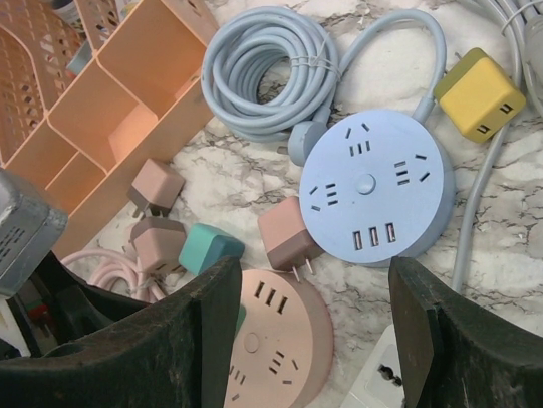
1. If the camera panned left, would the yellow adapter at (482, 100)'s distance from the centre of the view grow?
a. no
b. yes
b
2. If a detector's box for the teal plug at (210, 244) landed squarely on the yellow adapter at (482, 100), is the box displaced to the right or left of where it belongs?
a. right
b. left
a
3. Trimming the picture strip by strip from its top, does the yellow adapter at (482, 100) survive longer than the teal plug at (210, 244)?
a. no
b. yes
a
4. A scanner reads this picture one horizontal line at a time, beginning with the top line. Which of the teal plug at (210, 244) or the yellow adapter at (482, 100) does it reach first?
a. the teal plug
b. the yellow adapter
b
